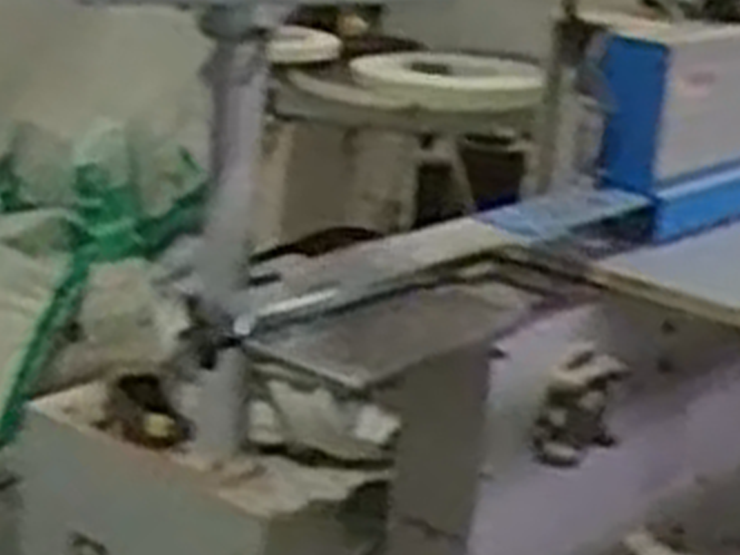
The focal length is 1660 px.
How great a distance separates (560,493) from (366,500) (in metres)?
0.234

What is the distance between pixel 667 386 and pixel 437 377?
360 mm

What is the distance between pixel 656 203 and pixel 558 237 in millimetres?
118

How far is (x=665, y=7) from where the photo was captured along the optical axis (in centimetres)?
212.1

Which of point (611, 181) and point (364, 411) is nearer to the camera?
point (611, 181)

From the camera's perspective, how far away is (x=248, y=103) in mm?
1925

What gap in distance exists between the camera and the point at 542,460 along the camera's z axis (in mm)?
1825

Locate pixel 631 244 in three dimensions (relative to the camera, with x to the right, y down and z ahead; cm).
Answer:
(30.4, -3.9, 192.8)

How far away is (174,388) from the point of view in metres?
2.215

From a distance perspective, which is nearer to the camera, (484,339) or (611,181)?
(484,339)

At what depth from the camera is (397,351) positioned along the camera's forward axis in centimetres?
173.4

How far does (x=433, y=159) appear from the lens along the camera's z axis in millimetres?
2447

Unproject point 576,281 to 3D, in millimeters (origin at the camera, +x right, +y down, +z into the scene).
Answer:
(225, 5, 1816)

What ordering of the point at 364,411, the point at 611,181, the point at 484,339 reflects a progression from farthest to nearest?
1. the point at 364,411
2. the point at 611,181
3. the point at 484,339

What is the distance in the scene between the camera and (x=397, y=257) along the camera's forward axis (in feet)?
6.404

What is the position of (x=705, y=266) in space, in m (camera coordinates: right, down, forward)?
(0.435, -0.015, 2.156)

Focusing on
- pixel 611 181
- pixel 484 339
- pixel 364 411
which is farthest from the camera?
pixel 364 411

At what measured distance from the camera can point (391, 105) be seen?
236.0cm

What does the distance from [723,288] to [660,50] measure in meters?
0.443

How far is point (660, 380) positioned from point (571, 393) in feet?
0.672

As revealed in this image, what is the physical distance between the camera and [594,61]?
1936 millimetres

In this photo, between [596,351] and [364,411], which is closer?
[596,351]

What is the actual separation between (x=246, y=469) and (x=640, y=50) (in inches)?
29.18
